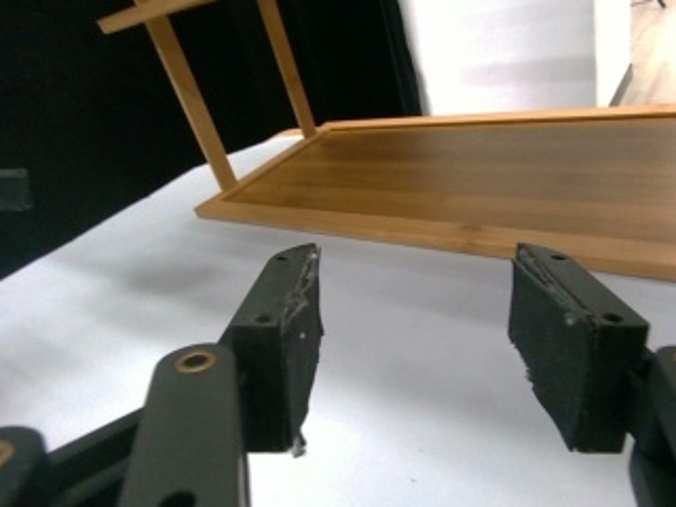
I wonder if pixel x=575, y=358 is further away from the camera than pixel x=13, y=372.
nope
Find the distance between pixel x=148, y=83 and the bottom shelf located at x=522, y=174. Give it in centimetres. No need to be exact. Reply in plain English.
In the real scene, pixel x=148, y=83 and the bottom shelf located at x=522, y=174 are separated by 120 centimeters, point to point.
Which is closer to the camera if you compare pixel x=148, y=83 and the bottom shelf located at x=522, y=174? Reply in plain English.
When pixel x=148, y=83 and the bottom shelf located at x=522, y=174 are compared by distance to the camera, the closer is the bottom shelf located at x=522, y=174.
